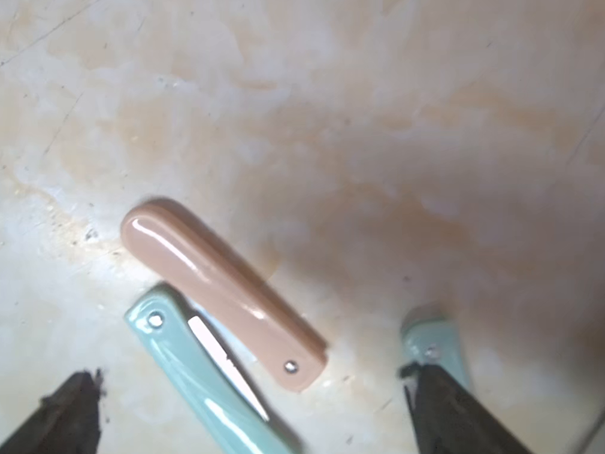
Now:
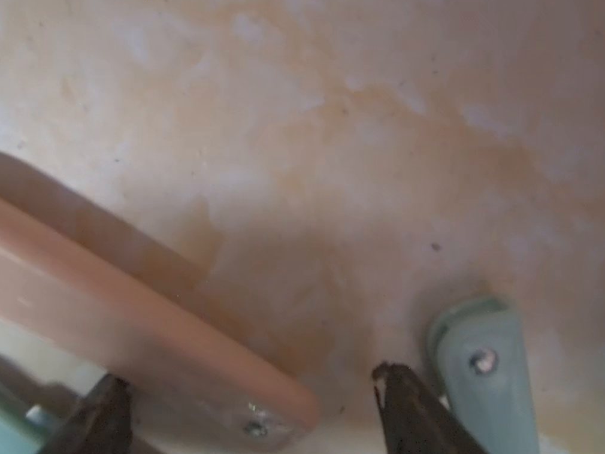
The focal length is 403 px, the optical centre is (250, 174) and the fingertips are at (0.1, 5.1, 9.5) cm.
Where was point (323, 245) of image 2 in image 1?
[337, 270]
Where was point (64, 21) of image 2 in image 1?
[214, 141]
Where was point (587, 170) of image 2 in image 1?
[505, 242]
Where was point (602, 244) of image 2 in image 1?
[521, 291]
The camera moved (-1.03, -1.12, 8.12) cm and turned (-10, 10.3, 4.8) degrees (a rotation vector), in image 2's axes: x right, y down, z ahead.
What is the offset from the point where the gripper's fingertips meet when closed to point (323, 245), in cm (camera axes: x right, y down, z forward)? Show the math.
Match in image 1: (337, 270)
Lens distortion: small
With the camera's turn undone = (337, 270) rotated by (10, -10.3, -4.8) degrees = (266, 192)
Shift in x = 266 - 323 = -57 px
Pixels from centre = 266 - 250 = 16 px
Depth = (focal length * move right - pixels from centre * move ahead) / shift = (403 * (-1.03) - 16 * 8.12) / (-57) = (-415.09 - 129.92) / (-57) = -545.01 / (-57) = 9.6 cm
Right of the camera = (x - centre x) * depth / focal length = (323 - 250) * 9.6 / 403 = 1.7 cm
Down from the camera = (y - centre y) * depth / focal length = (245 - 174) * 9.6 / 403 = 1.7 cm
From the fingertips = (right, down, depth) - fingertips = (1.7, 1.7, 9.6) - (0.1, 5.1, 9.5) = (1.6, -3.4, 0.1) cm
Would closing now pinch that exact spot? no
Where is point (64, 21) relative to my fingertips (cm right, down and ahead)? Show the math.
Match in image 1: (214, 141)
Lens distortion: small
With the camera's turn undone = (214, 141) rotated by (10, -10.3, -4.8) degrees = (131, 72)
Shift in x = 131 - 64 = 67 px
Pixels from centre = 131 - 250 = -119 px
Depth = (focal length * move right - pixels from centre * move ahead) / shift = (403 * (-1.03) - (-119) * 8.12) / 67 = (-415.09 - (-966.28)) / 67 = 551.19 / 67 = 8.2 cm
Right of the camera ≈ -3.8 cm
Down from the camera ≈ -2.9 cm
From the fingertips = (right, down, depth) - fingertips = (-3.8, -2.9, 8.2) - (0.1, 5.1, 9.5) = (-3.9, -8.0, -1.3) cm
Would closing now pinch that exact spot? no
